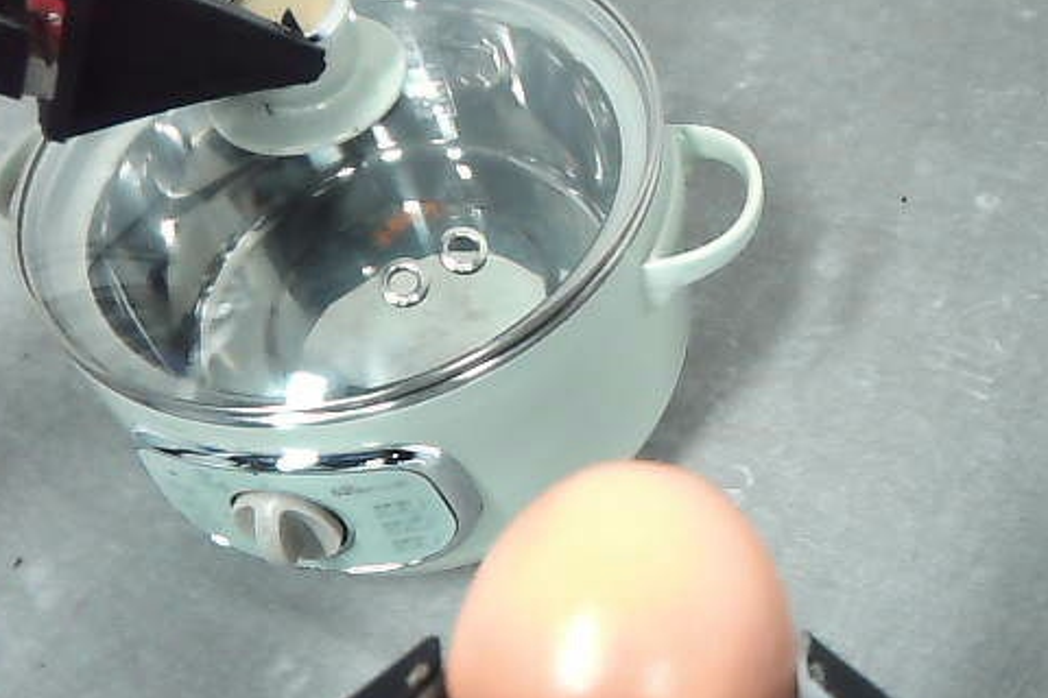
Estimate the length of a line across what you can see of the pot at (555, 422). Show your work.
Actual size ~ 23.3 cm
Edge pixels: (136, 447), (650, 59)
Apparent size = sqrt((650 - 136)**2 + (447 - 59)**2) = 644 px
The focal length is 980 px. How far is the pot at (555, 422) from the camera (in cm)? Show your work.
Distance = focal length * actual size / apparent size = 980 * 23.3 / 644 = 35.5 cm
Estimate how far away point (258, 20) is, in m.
0.30
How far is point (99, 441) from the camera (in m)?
0.48
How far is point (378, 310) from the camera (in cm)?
47.4
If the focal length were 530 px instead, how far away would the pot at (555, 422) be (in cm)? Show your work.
Distance = focal length * actual size / apparent size = 530 * 23.3 / 644 = 19.2 cm
